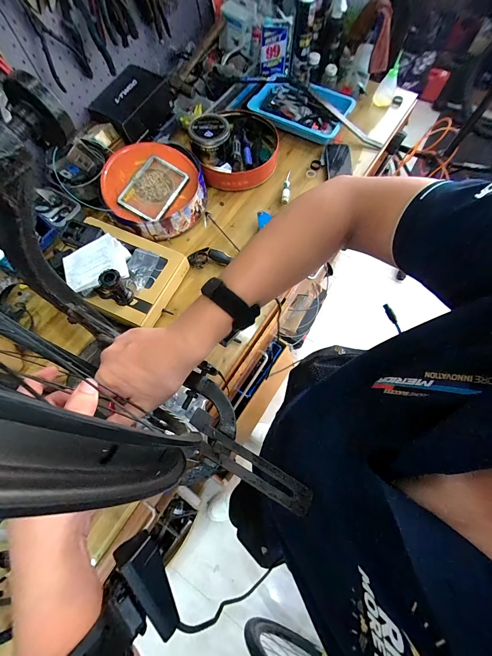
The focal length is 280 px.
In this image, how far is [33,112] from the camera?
0.26m

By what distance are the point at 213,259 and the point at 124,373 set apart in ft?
1.88

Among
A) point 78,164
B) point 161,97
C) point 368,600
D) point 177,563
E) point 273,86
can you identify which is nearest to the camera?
point 368,600

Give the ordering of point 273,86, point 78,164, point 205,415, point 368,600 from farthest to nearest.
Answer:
point 273,86
point 78,164
point 205,415
point 368,600

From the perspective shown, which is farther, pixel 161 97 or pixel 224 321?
pixel 161 97

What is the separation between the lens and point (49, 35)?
26.28 inches

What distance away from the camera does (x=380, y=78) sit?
1.23m

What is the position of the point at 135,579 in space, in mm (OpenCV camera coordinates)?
(-82, 187, 212)

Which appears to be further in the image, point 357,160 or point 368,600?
point 357,160

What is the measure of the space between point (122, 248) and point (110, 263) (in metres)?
0.07

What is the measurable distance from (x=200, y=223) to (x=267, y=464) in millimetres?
731

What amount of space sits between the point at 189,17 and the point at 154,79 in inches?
10.41

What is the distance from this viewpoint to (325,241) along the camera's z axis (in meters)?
0.31

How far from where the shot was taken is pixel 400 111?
1.19 meters

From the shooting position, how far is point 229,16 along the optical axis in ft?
3.06

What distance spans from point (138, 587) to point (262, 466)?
143mm

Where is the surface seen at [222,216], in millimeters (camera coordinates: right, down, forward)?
(-73, -337, 860)

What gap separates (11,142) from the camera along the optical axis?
246 millimetres

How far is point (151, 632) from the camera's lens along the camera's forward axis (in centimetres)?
109.1

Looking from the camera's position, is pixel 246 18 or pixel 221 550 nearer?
pixel 246 18

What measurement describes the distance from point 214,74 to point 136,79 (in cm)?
29.0

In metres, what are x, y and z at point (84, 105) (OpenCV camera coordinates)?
(-0.467, -0.643, 0.823)

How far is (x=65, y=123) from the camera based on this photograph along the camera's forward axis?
10.53 inches
